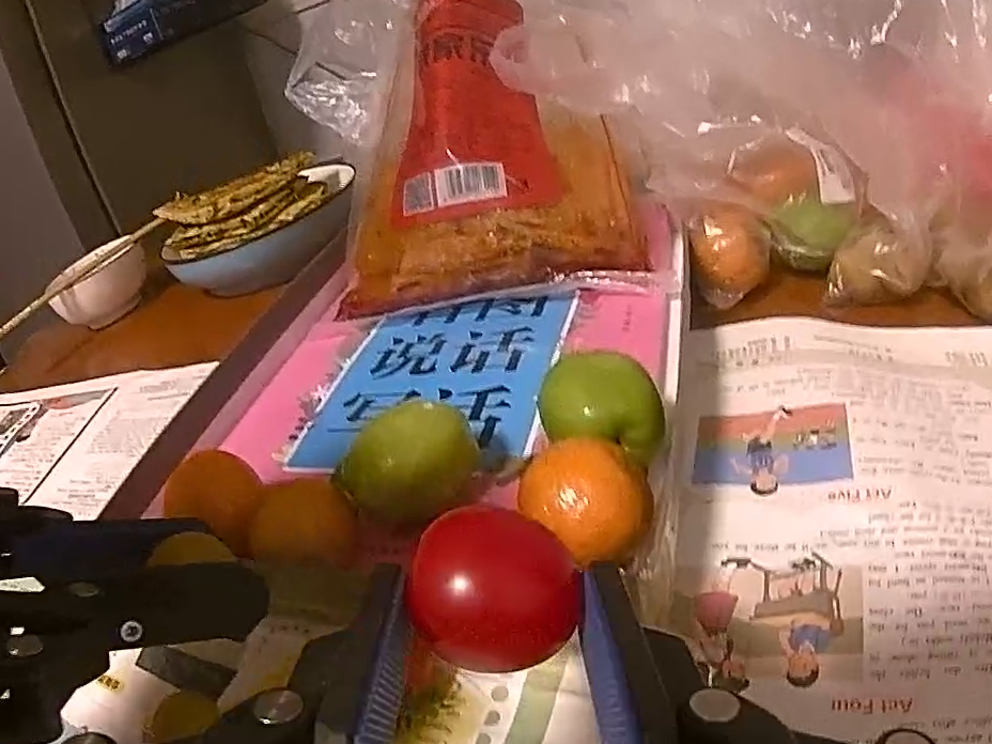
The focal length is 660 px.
In camera coordinates, the red tomato has a depth of 106 mm.
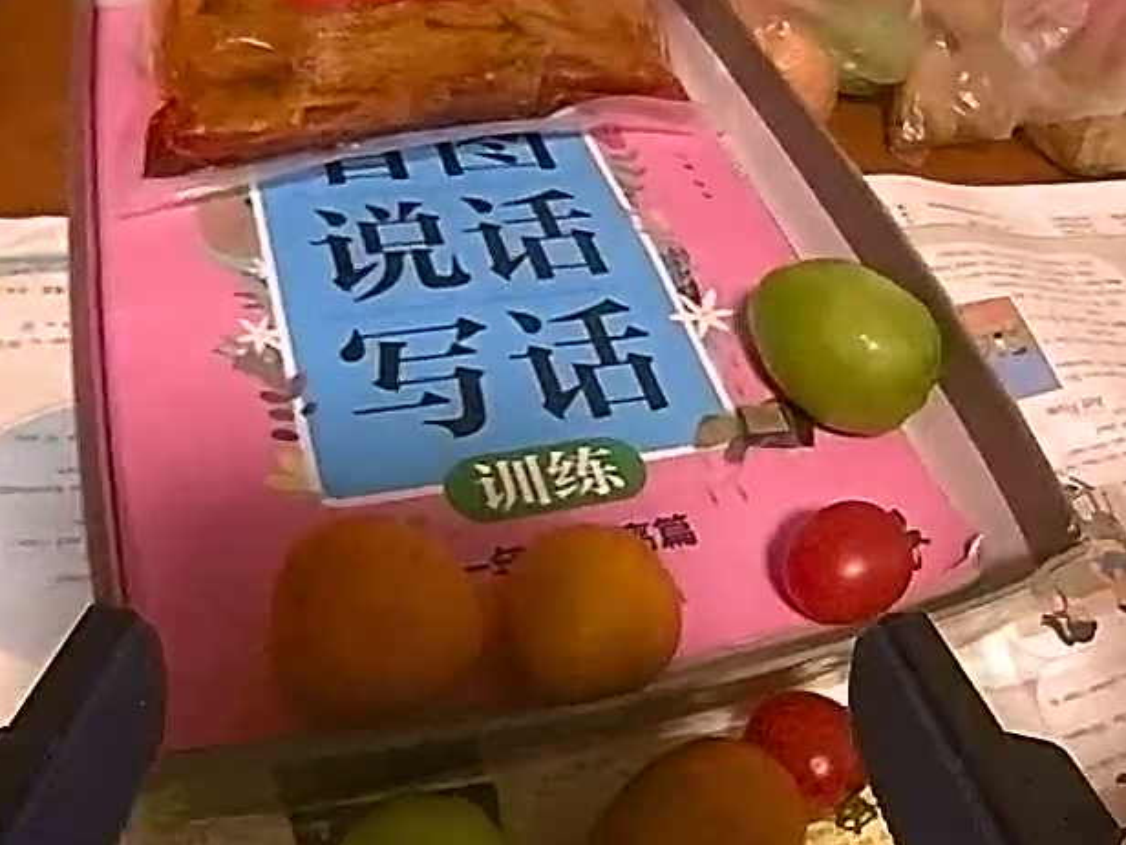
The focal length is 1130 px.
In camera coordinates, the orange-coloured fruit at (373,615) has a depth of 203 mm.
